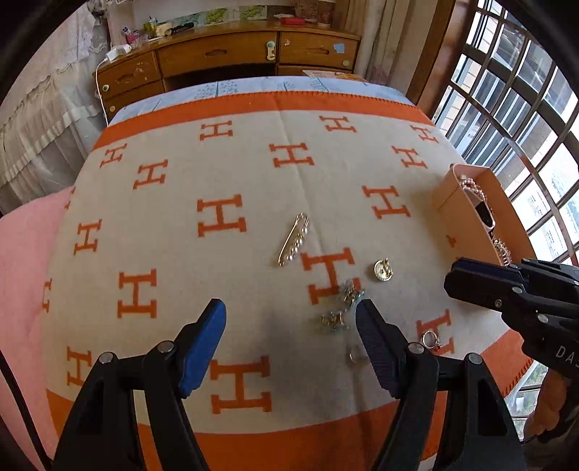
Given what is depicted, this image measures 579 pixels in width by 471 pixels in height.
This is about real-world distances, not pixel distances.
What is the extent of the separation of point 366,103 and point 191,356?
446 mm

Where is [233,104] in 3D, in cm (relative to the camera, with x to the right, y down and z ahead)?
(-8.9, -22.9, 30.1)

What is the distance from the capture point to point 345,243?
197mm

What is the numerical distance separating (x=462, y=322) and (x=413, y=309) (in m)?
0.070

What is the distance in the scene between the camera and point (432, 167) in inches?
10.41

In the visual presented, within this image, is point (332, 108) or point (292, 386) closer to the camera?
point (292, 386)

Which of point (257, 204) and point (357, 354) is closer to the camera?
point (357, 354)

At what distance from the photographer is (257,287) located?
0.174m

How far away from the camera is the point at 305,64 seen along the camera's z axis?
27.83 inches

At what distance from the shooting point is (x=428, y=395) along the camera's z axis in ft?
0.159

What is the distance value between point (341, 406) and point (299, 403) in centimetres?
3.3

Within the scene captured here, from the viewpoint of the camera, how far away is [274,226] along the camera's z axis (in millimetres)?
200

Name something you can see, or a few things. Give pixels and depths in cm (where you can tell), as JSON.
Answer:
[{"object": "pearl brooch pin", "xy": [292, 240], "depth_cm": 19.3}, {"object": "small ring", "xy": [356, 354]}, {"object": "round gold stud", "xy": [382, 270], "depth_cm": 18.5}, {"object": "red stone", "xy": [430, 340], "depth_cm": 15.8}, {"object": "blanket", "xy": [173, 232], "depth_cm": 19.2}, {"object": "pink tray", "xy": [447, 203], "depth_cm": 21.0}]

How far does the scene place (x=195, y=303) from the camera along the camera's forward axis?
16.4 cm

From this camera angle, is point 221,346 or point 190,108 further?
point 190,108

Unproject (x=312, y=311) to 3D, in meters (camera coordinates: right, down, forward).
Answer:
(0.019, 0.051, 0.168)

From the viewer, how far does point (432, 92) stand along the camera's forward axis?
0.564 meters

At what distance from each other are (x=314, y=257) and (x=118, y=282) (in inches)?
7.35
